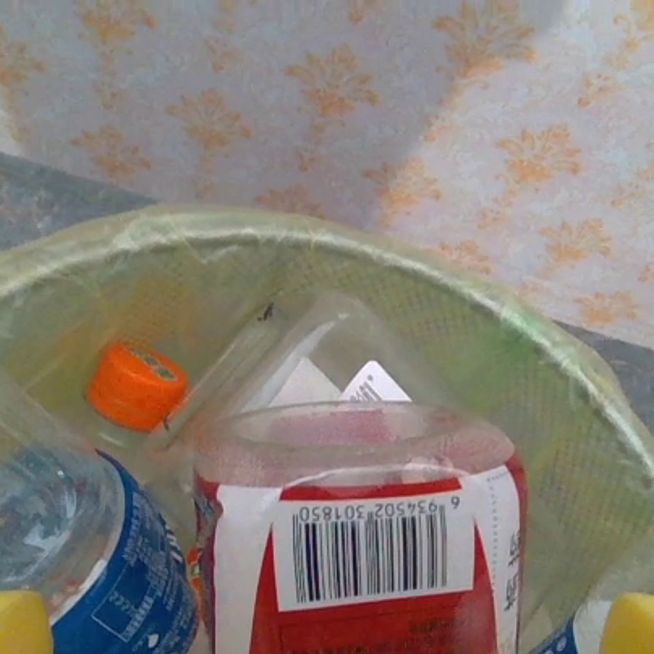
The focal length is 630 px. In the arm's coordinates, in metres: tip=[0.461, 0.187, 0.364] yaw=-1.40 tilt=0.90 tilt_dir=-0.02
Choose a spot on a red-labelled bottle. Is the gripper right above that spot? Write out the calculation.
Red-labelled bottle: at (360, 648)
Going straight down, the gripper lands at: (312, 625)
Offset right in the image ≈ 0.009 m
Offset up in the image ≈ -0.004 m
Image right, in the arm's axes = (cos(yaw), sin(yaw)) = (cos(-1.40), sin(-1.40)) = (0.170, -0.985)
Image up, in the arm's axes = (-sin(yaw), cos(yaw)) = (0.985, 0.170)
Move = offset right × image right + offset up × image up = 0.009 × (0.170, -0.985) + (-0.004) × (0.985, 0.170) = (-0.002, -0.010) m
New position = tip + move = (0.461, 0.187) + (-0.002, -0.010) = (0.459, 0.177) m
Distance to move = √((-0.002)² + (-0.010)²) = 0.010 m
Lined up (within 0.02 m)? 0.010 < 0.02, so yes
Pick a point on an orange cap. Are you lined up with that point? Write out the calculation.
Orange cap: at (136, 386)
Going straight down, the gripper lands at: (312, 625)
Offset right in the image ≈ -0.039 m
Offset up in the image ≈ 0.078 m
Image right, in the arm's axes = (cos(yaw), sin(yaw)) = (cos(-1.40), sin(-1.40)) = (0.170, -0.985)
Image up, in the arm's axes = (-sin(yaw), cos(yaw)) = (0.985, 0.170)
Move = offset right × image right + offset up × image up = -0.039 × (0.170, -0.985) + 0.078 × (0.985, 0.170) = (0.070, 0.052) m
New position = tip + move = (0.461, 0.187) + (0.070, 0.052) = (0.531, 0.239) m
Distance to move = √(0.070² + 0.052²) = 0.087 m
Lined up (within 0.02 m)? 0.087 ≥ 0.02, so no
